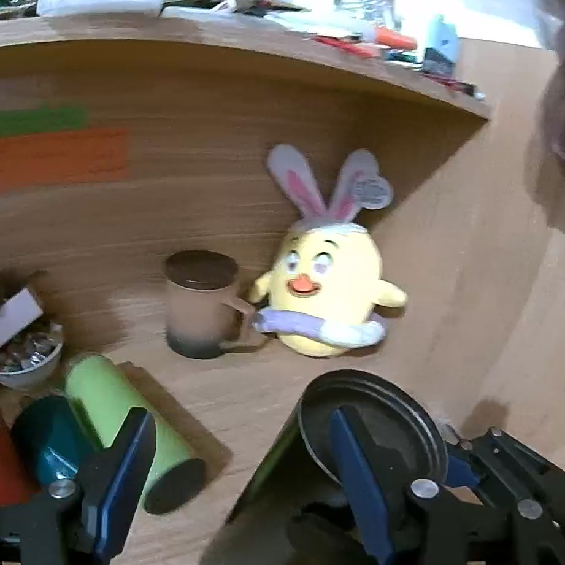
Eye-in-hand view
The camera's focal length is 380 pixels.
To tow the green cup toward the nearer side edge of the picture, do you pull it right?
No
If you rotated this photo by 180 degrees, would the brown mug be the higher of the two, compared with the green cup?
No
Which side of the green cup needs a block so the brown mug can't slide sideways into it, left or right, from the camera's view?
Right
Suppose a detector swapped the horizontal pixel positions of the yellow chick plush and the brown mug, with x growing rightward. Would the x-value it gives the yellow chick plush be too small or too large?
Too small
